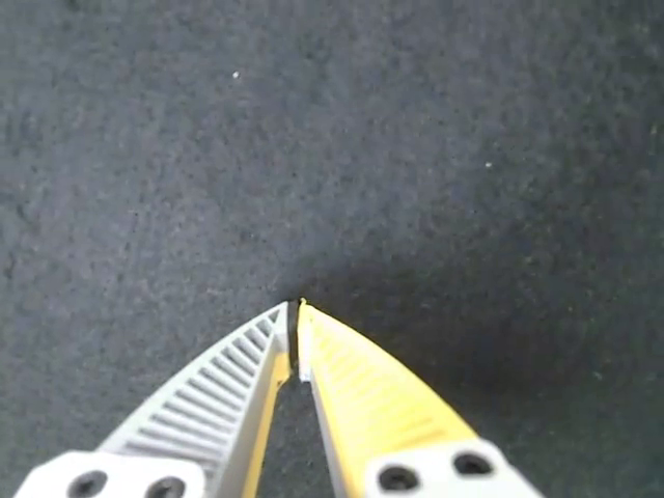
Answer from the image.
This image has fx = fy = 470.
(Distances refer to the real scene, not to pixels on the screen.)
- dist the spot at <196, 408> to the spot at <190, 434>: 7 millimetres
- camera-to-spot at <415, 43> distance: 136 millimetres
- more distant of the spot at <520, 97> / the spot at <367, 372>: The spot at <520, 97>
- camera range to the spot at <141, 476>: 70 millimetres
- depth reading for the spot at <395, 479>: 75 millimetres
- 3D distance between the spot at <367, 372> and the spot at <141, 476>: 51 millimetres
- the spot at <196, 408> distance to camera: 91 millimetres
